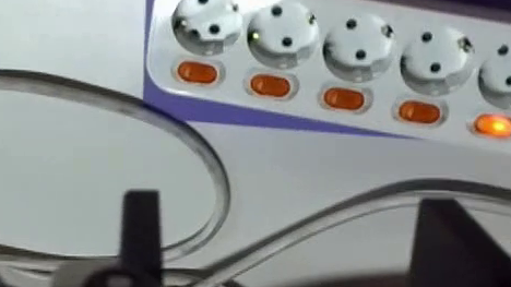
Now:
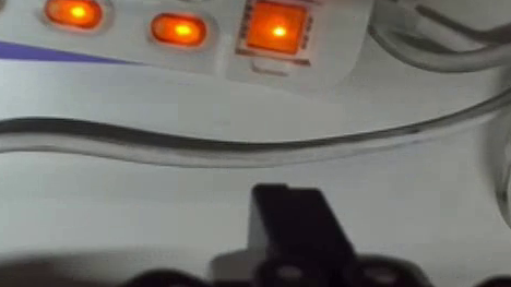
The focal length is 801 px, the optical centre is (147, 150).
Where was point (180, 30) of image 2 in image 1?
out of view
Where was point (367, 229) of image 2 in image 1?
out of view
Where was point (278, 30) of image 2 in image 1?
out of view
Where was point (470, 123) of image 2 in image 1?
out of view
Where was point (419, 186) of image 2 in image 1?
out of view
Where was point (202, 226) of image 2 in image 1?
out of view
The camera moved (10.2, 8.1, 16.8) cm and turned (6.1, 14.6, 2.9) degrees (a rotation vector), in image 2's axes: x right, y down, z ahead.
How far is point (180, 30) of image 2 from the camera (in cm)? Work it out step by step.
Same point in image 1: out of view, so can't triangulate
Depth by eye ≈ 31.3 cm
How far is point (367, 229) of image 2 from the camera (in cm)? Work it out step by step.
Same point in image 1: out of view, so can't triangulate
Depth by eye ≈ 39.3 cm
